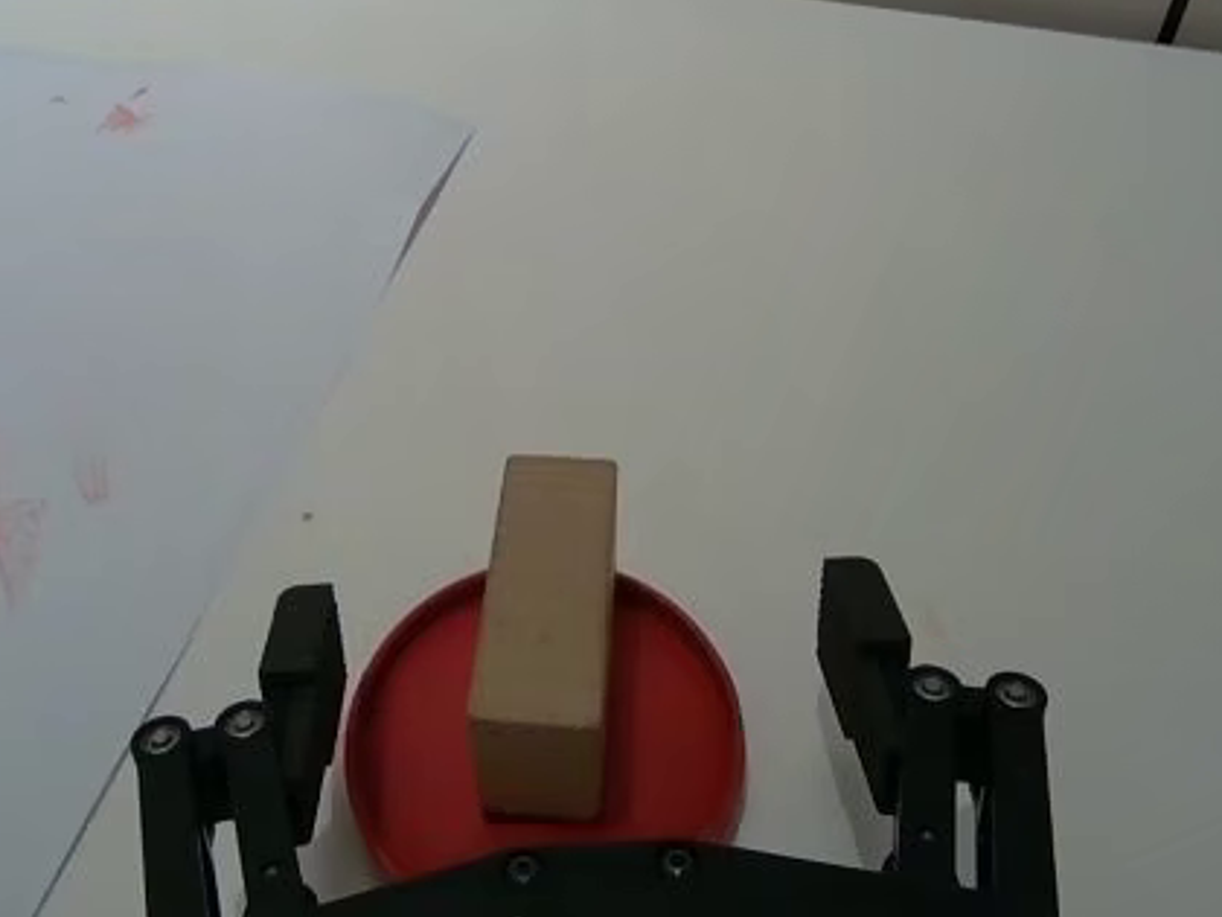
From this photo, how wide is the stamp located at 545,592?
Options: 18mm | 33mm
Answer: 18mm
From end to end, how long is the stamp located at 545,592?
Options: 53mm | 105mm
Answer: 53mm
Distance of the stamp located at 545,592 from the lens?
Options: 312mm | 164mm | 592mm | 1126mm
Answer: 164mm
